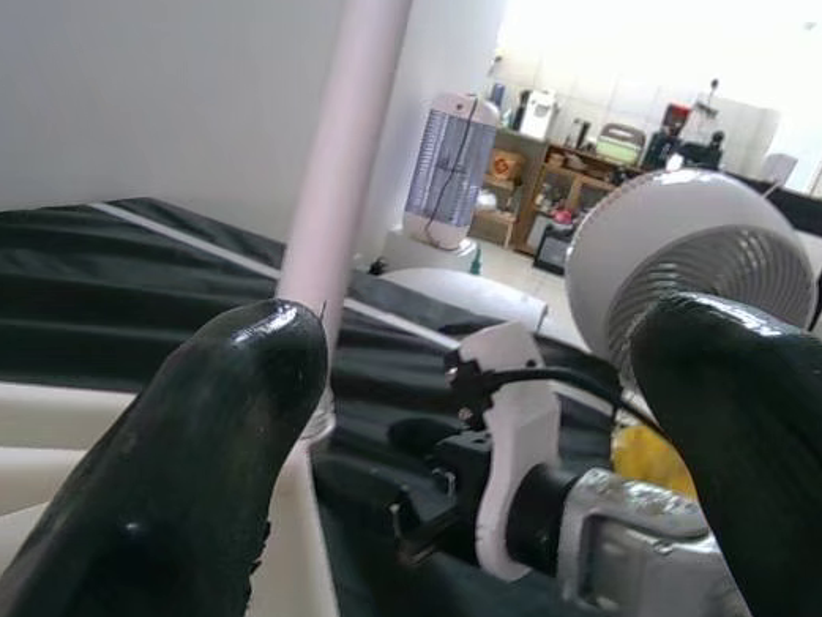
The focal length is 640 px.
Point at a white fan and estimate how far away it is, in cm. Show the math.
Position in the image: (683, 229)
Edge pixels: (569, 300), (792, 229)
Size in pixels = √((792 - 569)² + (300 - 229)²) = 234 px
Physical size ≈ 25.3 cm
Distance = focal length × physical size / size in pixels = 640 × 25.3 / 234 = 69.2 cm
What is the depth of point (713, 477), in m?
0.082
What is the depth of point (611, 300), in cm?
69.6
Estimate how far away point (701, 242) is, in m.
0.680
